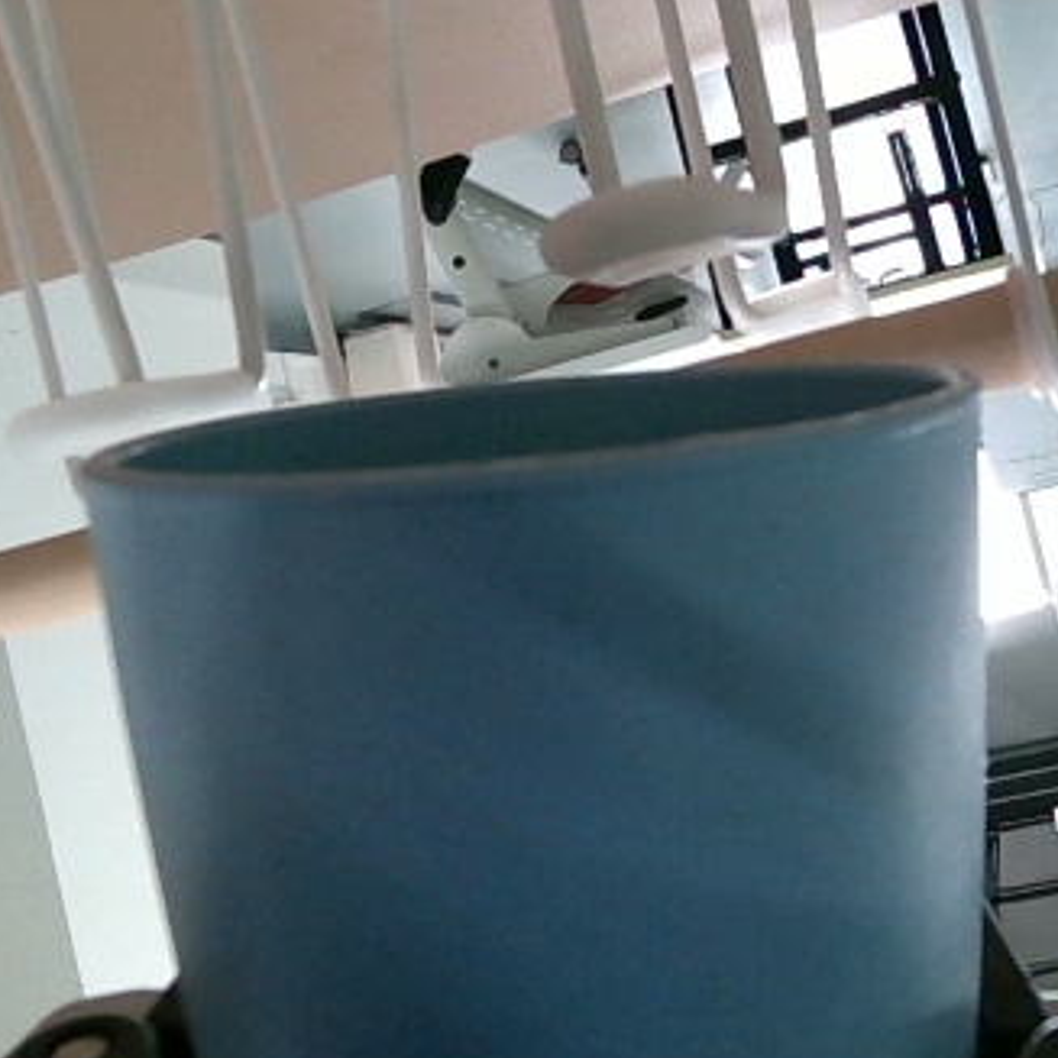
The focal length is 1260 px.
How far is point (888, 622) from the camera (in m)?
0.085
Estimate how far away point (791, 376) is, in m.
0.131
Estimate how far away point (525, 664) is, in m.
0.076
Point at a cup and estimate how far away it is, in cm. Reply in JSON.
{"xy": [558, 700], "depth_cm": 7.7}
